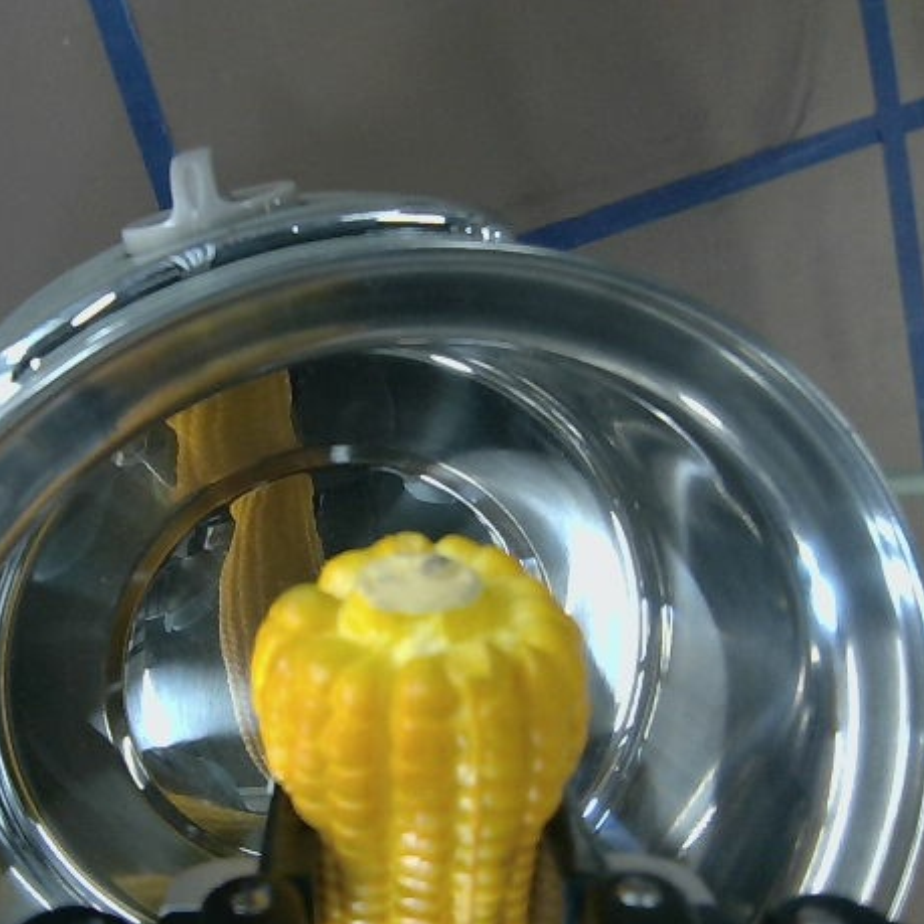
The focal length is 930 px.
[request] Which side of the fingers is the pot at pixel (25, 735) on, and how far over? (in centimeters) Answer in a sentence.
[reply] My estimate is 9.2 cm left.
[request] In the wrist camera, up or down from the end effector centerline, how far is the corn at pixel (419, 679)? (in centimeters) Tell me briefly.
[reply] 3.6 cm up in the wrist view.
